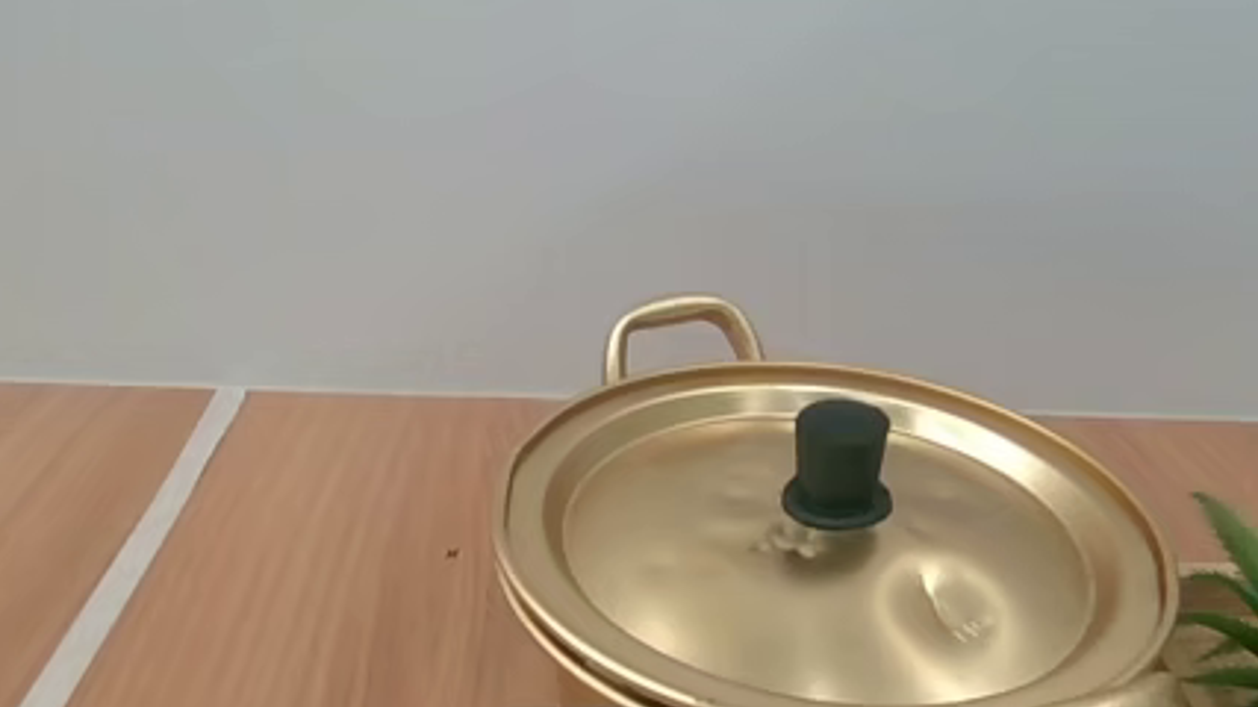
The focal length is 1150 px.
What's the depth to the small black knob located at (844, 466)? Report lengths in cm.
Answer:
27.4 cm
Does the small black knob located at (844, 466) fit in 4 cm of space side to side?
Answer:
yep
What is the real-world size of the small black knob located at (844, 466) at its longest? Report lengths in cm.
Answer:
3.2 cm
